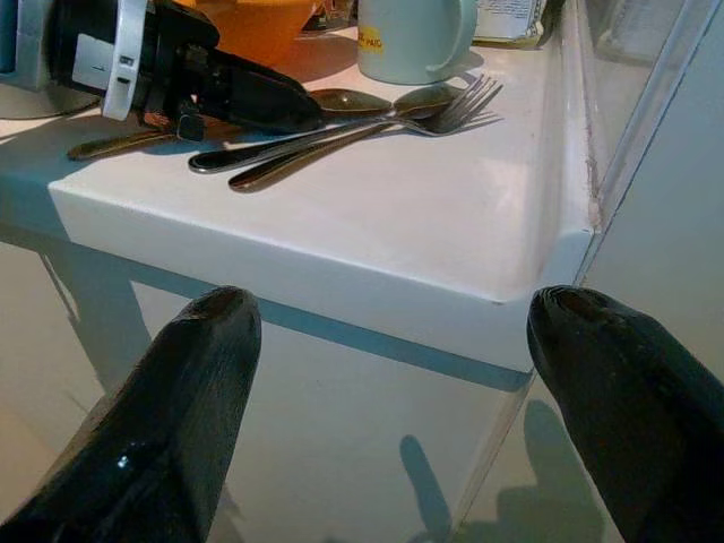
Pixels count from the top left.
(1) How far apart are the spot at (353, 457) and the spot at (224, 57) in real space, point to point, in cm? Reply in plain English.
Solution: It's about 25.4 cm.
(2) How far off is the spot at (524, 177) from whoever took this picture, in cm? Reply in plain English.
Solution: It's roughly 23.3 cm from the lens.
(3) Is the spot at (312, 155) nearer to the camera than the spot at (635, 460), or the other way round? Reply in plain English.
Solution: The spot at (635, 460) is the nearer one.
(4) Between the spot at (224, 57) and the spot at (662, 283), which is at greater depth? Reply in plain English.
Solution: Looks like the spot at (224, 57).
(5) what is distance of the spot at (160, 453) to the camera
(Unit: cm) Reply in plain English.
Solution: Close to 5.6 cm.
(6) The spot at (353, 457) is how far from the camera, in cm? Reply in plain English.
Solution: It's 30.6 cm away.
